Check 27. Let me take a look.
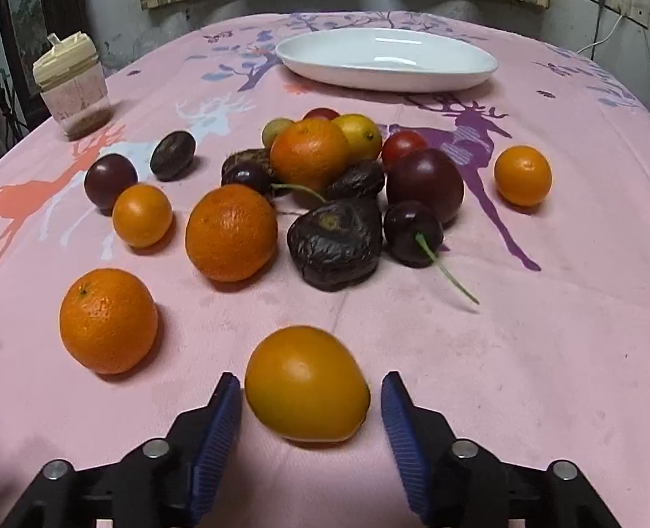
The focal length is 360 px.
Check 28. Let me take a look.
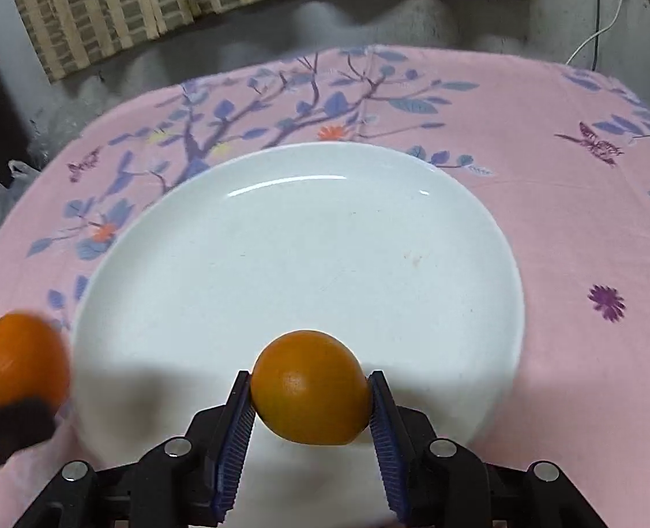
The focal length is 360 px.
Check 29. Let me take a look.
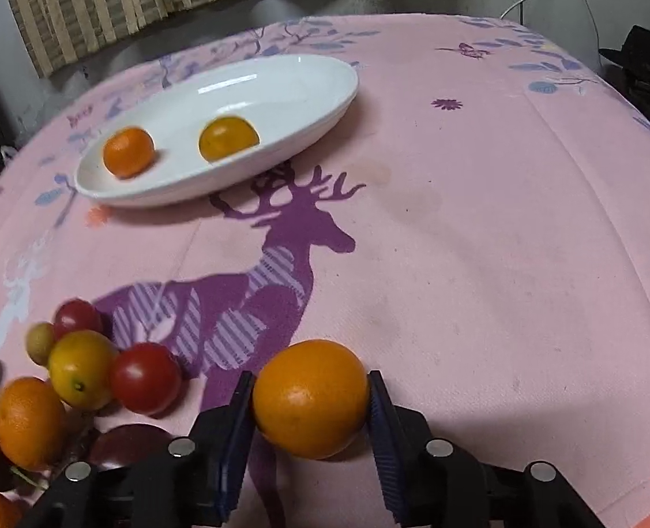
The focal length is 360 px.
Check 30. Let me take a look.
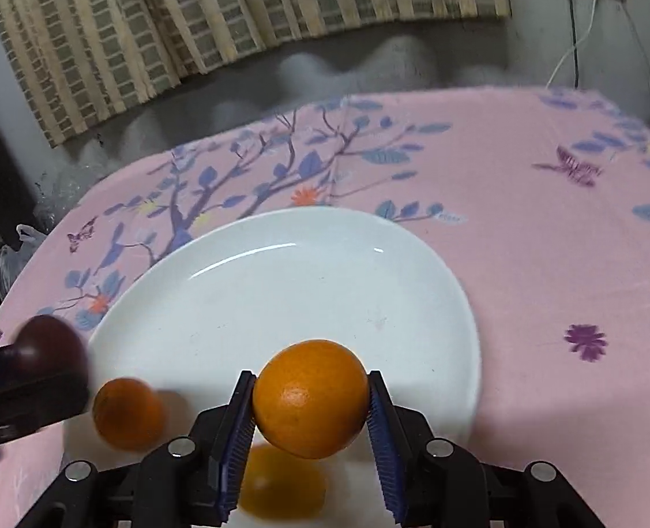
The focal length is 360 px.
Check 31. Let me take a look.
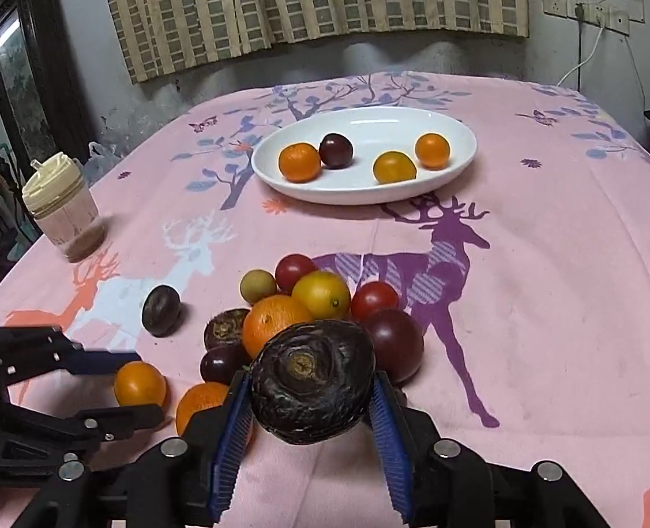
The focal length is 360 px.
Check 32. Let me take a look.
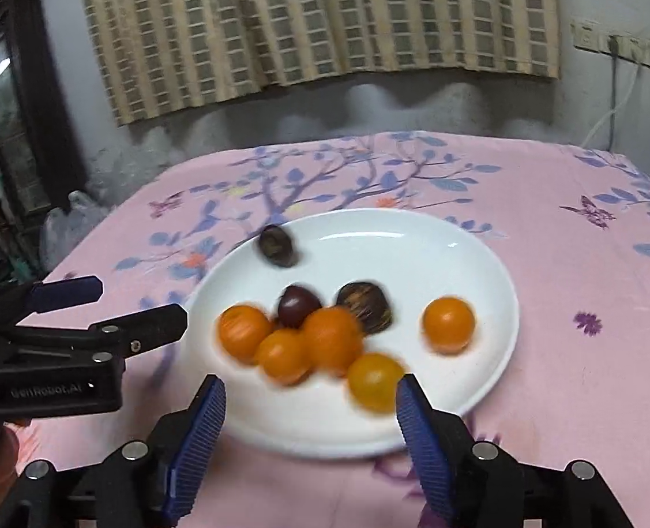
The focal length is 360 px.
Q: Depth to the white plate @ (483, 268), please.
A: It's roughly 26.6 cm from the lens.
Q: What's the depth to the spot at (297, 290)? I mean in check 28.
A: The camera is 20.7 cm from the spot at (297, 290).
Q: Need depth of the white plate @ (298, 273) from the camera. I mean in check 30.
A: About 24.7 cm.
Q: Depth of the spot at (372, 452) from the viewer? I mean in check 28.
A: 13.4 cm, roughly.
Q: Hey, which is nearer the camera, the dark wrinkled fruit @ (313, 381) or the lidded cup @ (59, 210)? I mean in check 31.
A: The dark wrinkled fruit, by the look of it.
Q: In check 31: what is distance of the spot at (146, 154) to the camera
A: About 57.6 cm from the camera.
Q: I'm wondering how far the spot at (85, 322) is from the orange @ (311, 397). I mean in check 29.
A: Close to 13.0 cm.
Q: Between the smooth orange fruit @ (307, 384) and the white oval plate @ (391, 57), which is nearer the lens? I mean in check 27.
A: the smooth orange fruit
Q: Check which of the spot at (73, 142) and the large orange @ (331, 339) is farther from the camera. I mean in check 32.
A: The spot at (73, 142), by depth.
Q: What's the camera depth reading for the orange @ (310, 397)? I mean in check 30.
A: Approximately 9.4 cm.
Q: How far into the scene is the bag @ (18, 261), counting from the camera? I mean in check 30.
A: Roughly 88.3 cm from the viewpoint.
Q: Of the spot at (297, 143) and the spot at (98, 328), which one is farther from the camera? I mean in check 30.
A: I think the spot at (297, 143).
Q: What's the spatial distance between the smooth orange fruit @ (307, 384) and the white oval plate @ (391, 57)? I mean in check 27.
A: I get 43.7 cm.
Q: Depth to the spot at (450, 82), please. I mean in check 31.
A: It's about 62.8 cm away.
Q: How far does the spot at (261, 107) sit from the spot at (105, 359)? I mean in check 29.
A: Best guess: 26.4 cm.
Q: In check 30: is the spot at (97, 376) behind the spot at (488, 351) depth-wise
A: Yes.
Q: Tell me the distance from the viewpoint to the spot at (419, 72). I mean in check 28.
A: 38.4 cm from the camera.
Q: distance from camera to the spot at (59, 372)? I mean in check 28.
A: About 9.1 cm from the camera.
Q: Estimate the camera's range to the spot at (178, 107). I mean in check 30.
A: Depth: 91.9 cm.
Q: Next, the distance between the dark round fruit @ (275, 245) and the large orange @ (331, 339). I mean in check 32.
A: About 13.7 cm.
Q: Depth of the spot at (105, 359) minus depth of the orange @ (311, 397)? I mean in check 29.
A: Estimated 3.2 cm.
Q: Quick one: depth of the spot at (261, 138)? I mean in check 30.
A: 45.4 cm or so.
